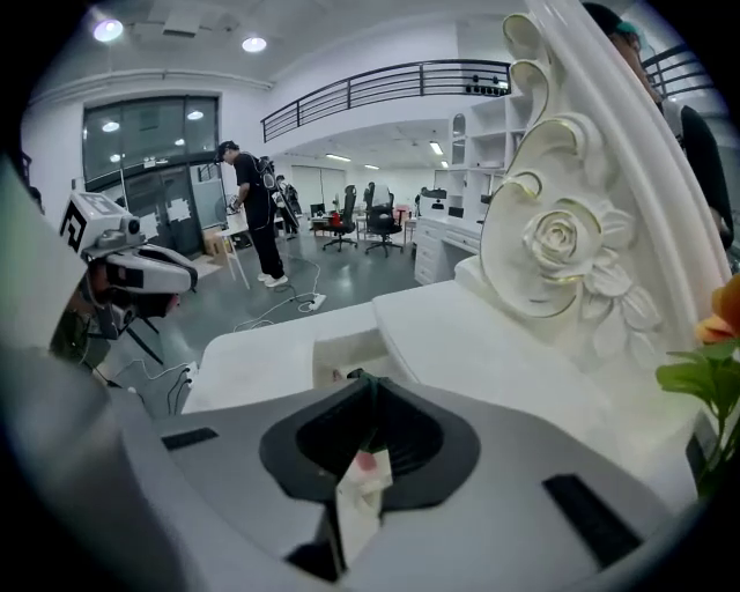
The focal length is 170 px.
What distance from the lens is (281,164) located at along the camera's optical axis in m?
3.858

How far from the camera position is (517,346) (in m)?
0.132

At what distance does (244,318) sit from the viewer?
63.40 inches

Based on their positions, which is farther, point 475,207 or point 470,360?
point 475,207

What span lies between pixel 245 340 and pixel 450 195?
81.72 inches

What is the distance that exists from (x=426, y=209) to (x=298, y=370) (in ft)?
8.393

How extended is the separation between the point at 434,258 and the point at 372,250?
5.798 ft

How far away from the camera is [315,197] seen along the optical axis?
4396 millimetres

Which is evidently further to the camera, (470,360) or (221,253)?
(221,253)

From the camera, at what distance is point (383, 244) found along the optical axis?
10.022ft

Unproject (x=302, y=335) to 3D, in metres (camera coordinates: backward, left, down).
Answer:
(-0.278, 0.122, 0.071)

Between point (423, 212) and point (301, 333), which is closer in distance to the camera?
point (301, 333)

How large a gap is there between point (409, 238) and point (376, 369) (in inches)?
143.61

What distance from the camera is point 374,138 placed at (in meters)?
3.085

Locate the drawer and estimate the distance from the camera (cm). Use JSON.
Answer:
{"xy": [345, 347], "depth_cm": 19.1}

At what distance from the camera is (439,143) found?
2.983 metres

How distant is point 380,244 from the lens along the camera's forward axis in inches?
126.01

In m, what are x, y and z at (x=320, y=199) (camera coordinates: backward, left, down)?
(-4.451, 1.514, -2.648)
